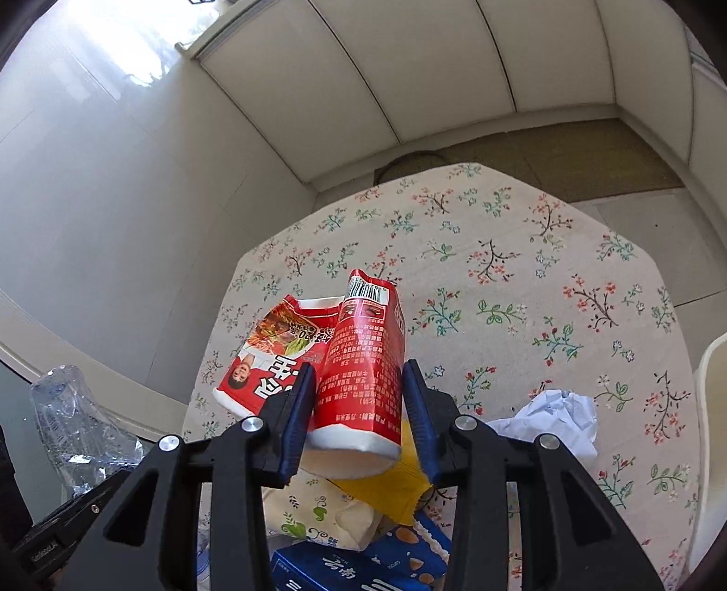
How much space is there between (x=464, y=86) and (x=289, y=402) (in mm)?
902

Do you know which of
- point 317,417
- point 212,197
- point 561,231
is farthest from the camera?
point 212,197

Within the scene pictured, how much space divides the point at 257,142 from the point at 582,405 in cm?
102.7

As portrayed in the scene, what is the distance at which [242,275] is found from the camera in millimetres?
482

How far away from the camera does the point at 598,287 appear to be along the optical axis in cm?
18.8

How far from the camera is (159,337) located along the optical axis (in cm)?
46.7

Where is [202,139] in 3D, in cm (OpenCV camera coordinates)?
(-44.4, -43.5, 61.4)

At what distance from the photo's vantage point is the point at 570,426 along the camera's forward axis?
110 mm

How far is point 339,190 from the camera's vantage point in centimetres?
101.8

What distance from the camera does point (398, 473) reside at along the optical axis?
170mm

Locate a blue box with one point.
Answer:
(346, 573)

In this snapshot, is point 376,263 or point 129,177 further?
point 129,177

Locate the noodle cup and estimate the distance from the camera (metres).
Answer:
[360,365], 0.104 metres

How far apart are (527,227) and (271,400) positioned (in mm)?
285

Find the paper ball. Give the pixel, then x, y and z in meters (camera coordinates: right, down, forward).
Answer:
[555, 420], at (0.103, 0.066, 0.116)

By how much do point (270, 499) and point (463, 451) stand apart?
175 millimetres

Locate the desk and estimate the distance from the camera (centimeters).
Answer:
(504, 254), 25.5 centimeters

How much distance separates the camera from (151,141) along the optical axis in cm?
46.7

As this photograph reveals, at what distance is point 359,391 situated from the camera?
9.8 cm

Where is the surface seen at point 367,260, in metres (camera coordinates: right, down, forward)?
(0.004, -0.041, 0.330)

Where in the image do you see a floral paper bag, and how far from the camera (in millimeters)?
[314, 513], 165 millimeters

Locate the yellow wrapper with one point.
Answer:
[388, 490]

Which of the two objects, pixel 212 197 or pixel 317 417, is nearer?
pixel 317 417
